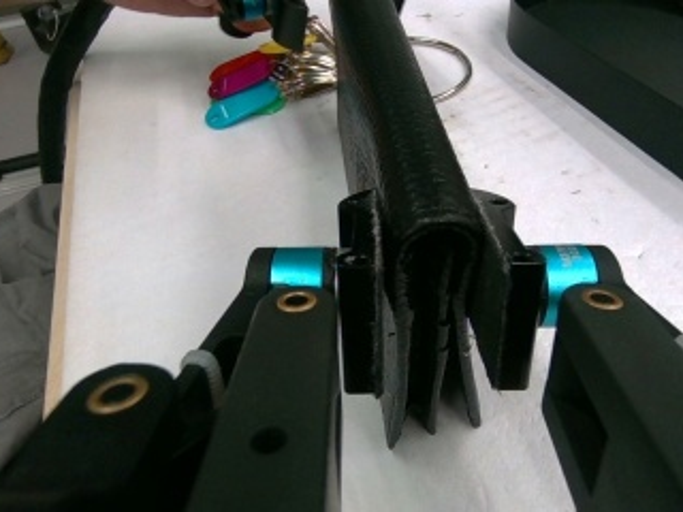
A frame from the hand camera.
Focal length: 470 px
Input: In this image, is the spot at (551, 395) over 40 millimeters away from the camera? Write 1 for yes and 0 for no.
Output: 1
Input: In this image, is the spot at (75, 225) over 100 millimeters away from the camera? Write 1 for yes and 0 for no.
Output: 1
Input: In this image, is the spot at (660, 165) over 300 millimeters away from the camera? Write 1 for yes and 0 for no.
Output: 0
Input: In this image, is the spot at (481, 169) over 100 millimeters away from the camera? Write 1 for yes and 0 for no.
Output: 1
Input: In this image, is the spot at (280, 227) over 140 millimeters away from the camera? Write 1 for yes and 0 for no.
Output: 1
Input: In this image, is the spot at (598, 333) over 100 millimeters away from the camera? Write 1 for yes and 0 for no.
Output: 0
